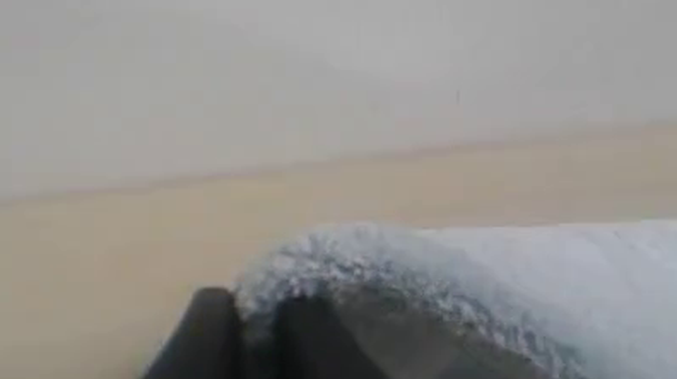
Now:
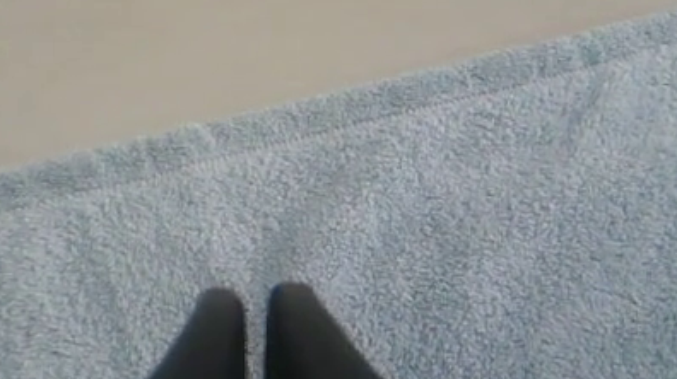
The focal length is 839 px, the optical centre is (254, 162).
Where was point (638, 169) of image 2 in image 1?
out of view
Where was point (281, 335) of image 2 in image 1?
on the gripper
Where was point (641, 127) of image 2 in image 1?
out of view
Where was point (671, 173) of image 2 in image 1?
out of view
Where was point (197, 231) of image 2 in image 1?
out of view
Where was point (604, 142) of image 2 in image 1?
out of view
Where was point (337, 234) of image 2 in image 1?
out of view
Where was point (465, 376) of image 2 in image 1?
out of view
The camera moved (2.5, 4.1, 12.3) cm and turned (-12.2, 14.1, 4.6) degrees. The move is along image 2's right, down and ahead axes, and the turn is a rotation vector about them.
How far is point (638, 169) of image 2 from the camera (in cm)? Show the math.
Same point in image 1: out of view, so can't triangulate
Estimated depth ≈ 31.4 cm
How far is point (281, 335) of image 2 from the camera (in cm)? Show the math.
Same point in image 1: it moves with the camera, so can't triangulate
Estimated depth ≈ 9.9 cm
